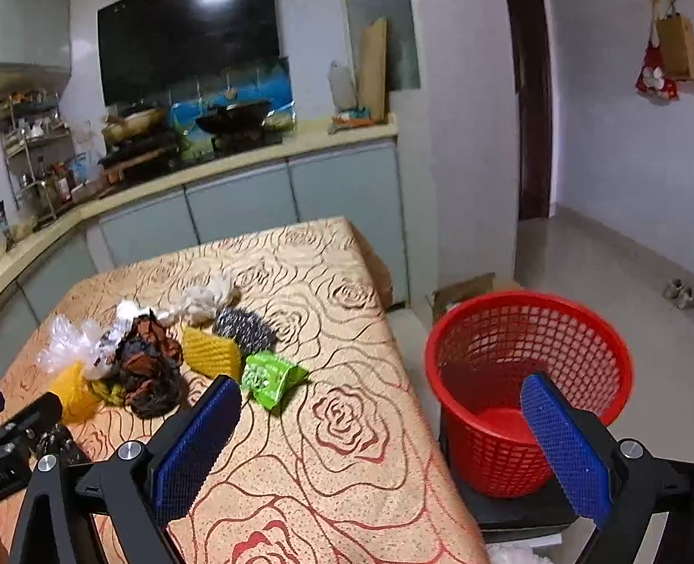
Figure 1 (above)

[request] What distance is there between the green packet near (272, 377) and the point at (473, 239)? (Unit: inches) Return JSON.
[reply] {"answer_in": 37.6}
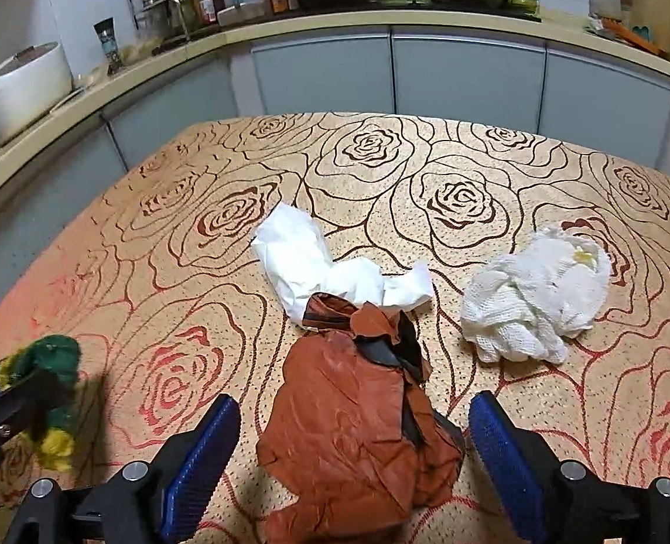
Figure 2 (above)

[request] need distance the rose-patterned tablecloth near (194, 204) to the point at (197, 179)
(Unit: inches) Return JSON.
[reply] {"answer_in": 2.0}
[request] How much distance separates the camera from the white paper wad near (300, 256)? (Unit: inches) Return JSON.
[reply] {"answer_in": 6.6}
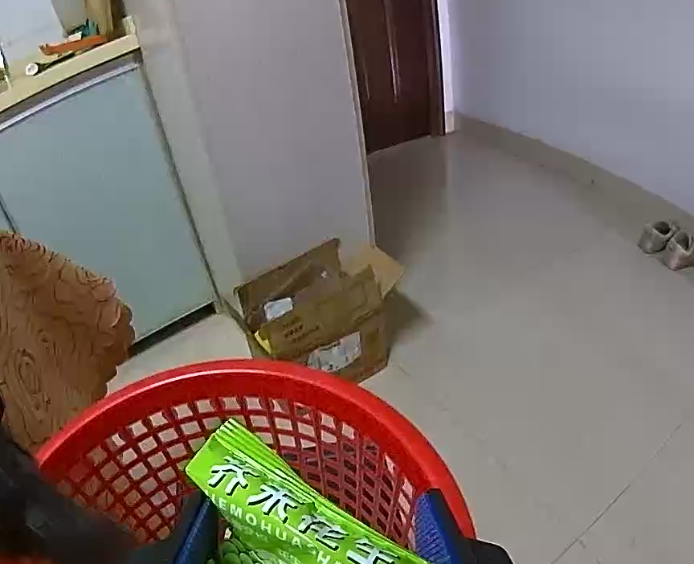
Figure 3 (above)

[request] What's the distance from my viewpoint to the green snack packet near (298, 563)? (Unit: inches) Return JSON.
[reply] {"answer_in": 3.5}
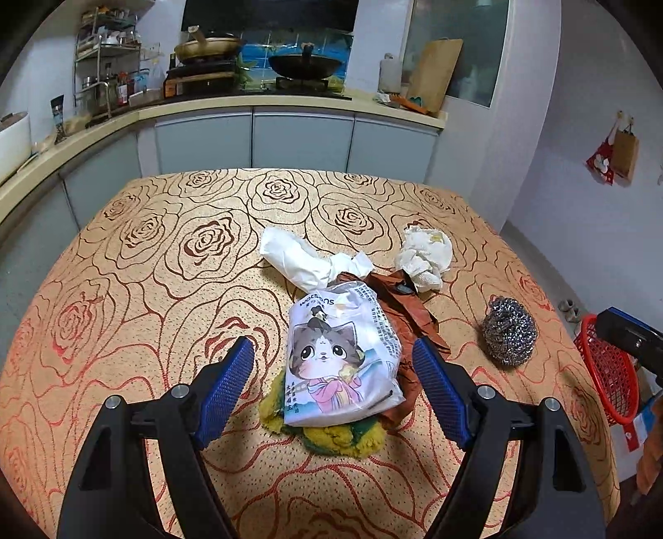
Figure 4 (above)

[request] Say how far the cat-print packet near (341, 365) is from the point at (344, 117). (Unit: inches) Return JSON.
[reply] {"answer_in": 35.9}
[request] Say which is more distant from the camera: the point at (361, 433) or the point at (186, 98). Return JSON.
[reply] {"answer": "point at (186, 98)"}
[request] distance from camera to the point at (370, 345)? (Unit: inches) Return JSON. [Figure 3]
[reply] {"answer_in": 41.3}
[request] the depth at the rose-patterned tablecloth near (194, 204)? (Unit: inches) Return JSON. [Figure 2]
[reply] {"answer_in": 11.6}
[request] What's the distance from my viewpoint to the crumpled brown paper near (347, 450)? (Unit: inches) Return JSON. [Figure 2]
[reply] {"answer_in": 3.6}
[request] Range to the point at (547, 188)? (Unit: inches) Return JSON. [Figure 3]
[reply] {"answer_in": 68.5}
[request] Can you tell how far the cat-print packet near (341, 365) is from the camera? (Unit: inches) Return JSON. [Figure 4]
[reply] {"answer_in": 4.3}
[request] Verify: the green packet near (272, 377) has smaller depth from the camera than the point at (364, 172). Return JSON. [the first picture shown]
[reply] {"answer": true}
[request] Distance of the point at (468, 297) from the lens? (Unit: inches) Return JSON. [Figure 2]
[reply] {"answer_in": 5.5}
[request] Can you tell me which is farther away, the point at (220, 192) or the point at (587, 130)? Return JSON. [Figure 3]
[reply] {"answer": "point at (587, 130)"}
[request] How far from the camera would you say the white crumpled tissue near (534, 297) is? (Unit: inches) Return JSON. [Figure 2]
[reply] {"answer_in": 5.1}
